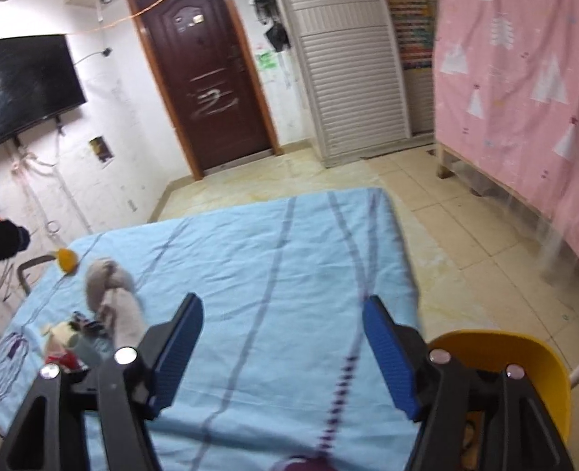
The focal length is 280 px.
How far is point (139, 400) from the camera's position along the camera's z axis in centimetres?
6.0

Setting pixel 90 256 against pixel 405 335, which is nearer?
pixel 405 335

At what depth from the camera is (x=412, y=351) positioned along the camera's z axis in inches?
3.05

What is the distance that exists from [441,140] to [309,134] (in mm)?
1199

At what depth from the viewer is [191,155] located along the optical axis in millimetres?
2568

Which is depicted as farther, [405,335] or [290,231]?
[290,231]

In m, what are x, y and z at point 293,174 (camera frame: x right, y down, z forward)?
(0.032, -0.486, 2.228)

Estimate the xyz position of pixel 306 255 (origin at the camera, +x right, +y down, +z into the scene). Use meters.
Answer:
(0.016, 0.019, 0.266)

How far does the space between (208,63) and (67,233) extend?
6.325 ft

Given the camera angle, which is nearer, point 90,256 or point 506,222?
point 90,256

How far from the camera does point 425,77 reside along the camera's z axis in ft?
6.01

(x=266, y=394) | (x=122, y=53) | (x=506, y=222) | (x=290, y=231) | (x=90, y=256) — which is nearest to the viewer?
(x=266, y=394)

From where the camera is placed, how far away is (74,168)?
1.29m

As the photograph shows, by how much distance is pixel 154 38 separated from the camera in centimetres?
192.0

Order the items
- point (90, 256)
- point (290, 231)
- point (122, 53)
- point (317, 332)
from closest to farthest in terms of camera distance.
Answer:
point (317, 332), point (290, 231), point (90, 256), point (122, 53)

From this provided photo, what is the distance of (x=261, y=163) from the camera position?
2603mm

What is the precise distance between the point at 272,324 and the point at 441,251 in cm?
122.2

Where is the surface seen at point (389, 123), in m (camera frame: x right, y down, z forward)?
(0.792, -0.870, 2.004)

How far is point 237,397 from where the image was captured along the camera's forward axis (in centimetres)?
16.8

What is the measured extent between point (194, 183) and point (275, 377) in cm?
272.5

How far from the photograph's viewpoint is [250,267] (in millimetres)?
277

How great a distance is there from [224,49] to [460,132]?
2.09 meters

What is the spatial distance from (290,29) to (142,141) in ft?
5.43
